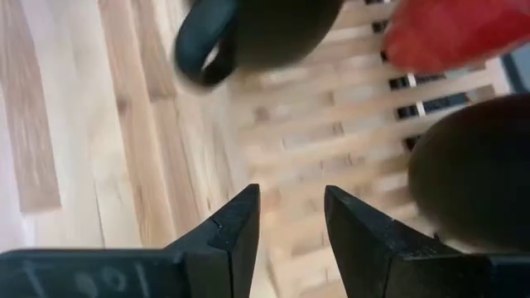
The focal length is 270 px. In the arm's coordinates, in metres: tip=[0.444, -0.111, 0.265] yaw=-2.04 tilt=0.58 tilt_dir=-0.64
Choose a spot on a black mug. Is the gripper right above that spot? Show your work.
Black mug: at (256, 33)
Where the gripper would land: (253, 204)
Error right in the image ≈ -0.014 m
Error up in the image ≈ 0.092 m
Image right, in the arm's axes = (cos(yaw), sin(yaw)) = (cos(-2.04), sin(-2.04)) = (-0.452, -0.892)
Image up, in the arm's axes = (-sin(yaw), cos(yaw)) = (0.892, -0.452)
Move = error right × image right + error up × image up = -0.014 × (-0.452, -0.892) + 0.092 × (0.892, -0.452) = (0.088, -0.029) m
Target = tip + move = (0.444, -0.111) + (0.088, -0.029) = (0.532, -0.140) m
Length of the move = √(0.088² + (-0.029)²) = 0.093 m
Lined up (within 0.02 m)? 0.093 ≥ 0.02, so no
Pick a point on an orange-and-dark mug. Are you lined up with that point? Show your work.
Orange-and-dark mug: at (476, 175)
Where the gripper would land: (253, 204)
Error right in the image ≈ 0.114 m
Error up in the image ≈ 0.013 m
Image right, in the arm's axes = (cos(yaw), sin(yaw)) = (cos(-2.04), sin(-2.04)) = (-0.452, -0.892)
Image up, in the arm's axes = (-sin(yaw), cos(yaw)) = (0.892, -0.452)
Move = error right × image right + error up × image up = 0.114 × (-0.452, -0.892) + 0.013 × (0.892, -0.452) = (-0.040, -0.108) m
Target = tip + move = (0.444, -0.111) + (-0.040, -0.108) = (0.404, -0.219) m
Length of the move = √((-0.040)² + (-0.108)²) = 0.115 m
Lined up (within 0.02 m)? 0.115 ≥ 0.02, so no
